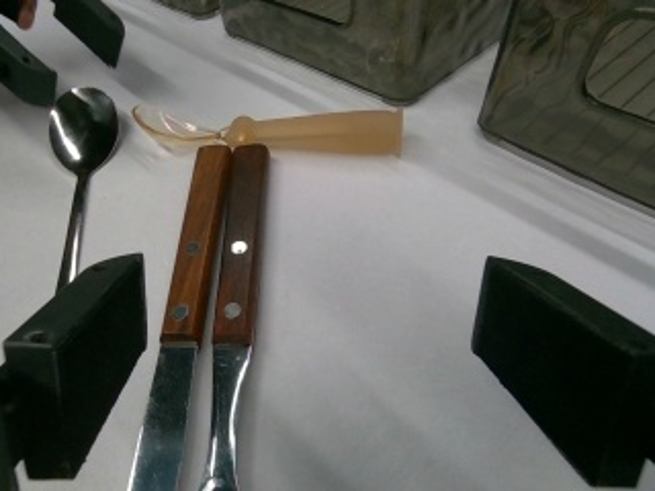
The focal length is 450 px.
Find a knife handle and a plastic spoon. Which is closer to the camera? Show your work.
Knife handle: at (201, 226), depth ≈ 17.2 cm
Plastic spoon: at (355, 131), depth ≈ 19.3 cm
Depths: 17.2 < 19.3
Closer: knife handle
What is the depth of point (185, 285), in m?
0.15
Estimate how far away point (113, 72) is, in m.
0.29
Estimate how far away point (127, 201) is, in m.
0.20
